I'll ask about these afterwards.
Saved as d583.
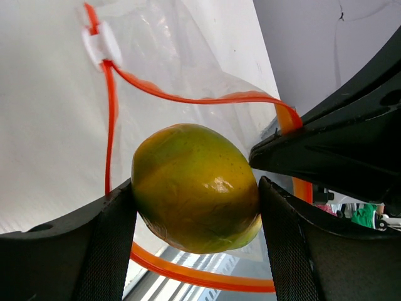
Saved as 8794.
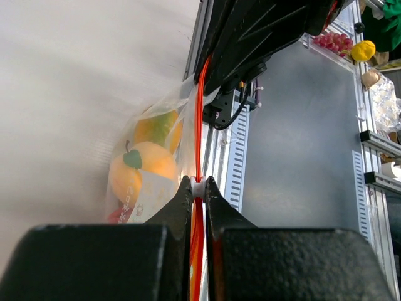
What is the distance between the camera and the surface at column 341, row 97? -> About 0.694 m.
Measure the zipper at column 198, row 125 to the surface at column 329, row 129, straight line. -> About 0.577 m.
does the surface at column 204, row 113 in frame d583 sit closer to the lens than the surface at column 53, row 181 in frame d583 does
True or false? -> False.
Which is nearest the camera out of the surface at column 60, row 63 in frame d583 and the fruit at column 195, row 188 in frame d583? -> The fruit at column 195, row 188 in frame d583.
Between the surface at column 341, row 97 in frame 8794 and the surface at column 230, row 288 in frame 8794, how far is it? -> About 0.791 m.
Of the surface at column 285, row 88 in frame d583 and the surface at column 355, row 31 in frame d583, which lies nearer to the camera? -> The surface at column 355, row 31 in frame d583.
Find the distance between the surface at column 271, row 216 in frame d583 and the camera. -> About 0.120 m.
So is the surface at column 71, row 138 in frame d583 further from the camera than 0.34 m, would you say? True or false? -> False.
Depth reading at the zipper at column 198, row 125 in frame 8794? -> About 0.153 m.
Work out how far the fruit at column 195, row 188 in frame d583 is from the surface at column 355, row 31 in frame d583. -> About 0.632 m.
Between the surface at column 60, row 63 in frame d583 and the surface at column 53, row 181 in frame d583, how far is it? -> About 0.120 m.
